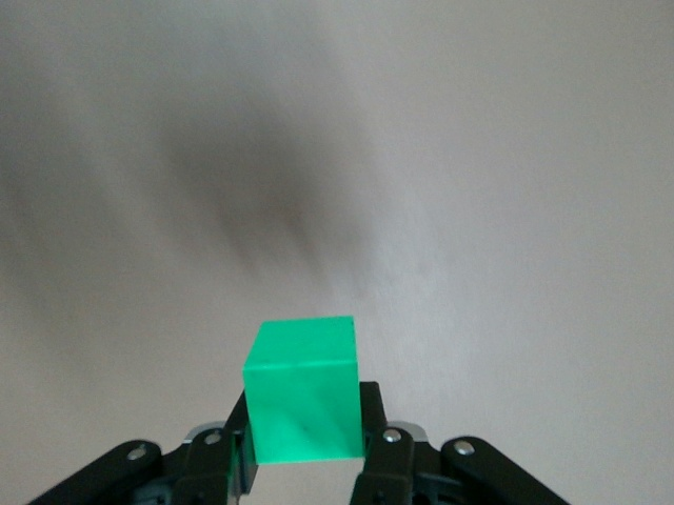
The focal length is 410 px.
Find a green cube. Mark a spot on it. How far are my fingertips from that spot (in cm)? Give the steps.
Where the fingertips would meet: pixel (312, 402), depth: about 16.4 cm
Green cube: pixel (300, 368), depth: about 12.0 cm
Ahead = object depth - fingertip depth = 12.0 - 16.4 = -4.4 cm
Right of the fingertips: about -0.1 cm
Down from the fingertips: about -2.6 cm
Distance = sqrt(ahead^2 + right^2 + down^2) = sqrt((-4.4)^2 + (-0.1)^2 + (-2.6)^2) = 5.1 cm
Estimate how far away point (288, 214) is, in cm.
27.3
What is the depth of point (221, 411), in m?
0.293
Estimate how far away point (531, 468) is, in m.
0.303
